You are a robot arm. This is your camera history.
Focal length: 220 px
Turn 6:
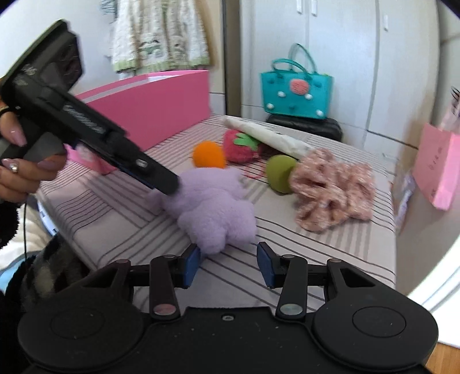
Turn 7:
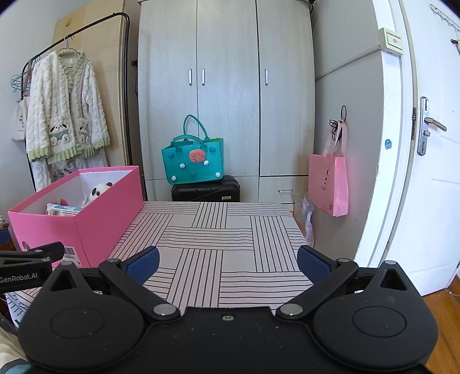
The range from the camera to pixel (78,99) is 87.8 cm.
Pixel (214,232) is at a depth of 41.9 cm.
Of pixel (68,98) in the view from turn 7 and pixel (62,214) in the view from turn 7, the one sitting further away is pixel (68,98) in the view from turn 7.
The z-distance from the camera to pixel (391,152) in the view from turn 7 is 56.9 cm.
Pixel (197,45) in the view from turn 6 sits 95.6 cm from the camera.
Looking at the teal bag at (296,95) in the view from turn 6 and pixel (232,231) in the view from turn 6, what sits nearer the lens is pixel (232,231) in the view from turn 6.
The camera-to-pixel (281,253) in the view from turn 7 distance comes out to 35.3 cm.
